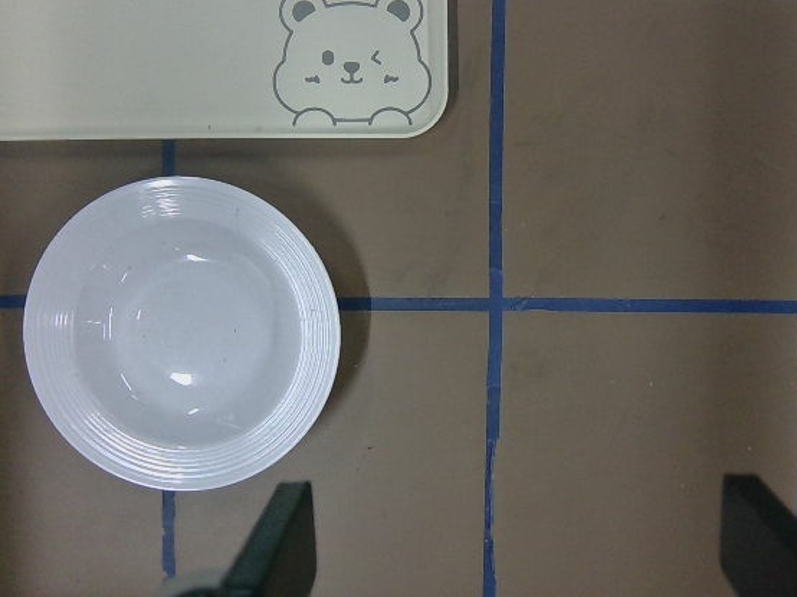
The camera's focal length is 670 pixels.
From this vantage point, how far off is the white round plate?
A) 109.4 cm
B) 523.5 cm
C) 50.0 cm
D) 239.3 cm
C
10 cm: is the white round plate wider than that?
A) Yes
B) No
A
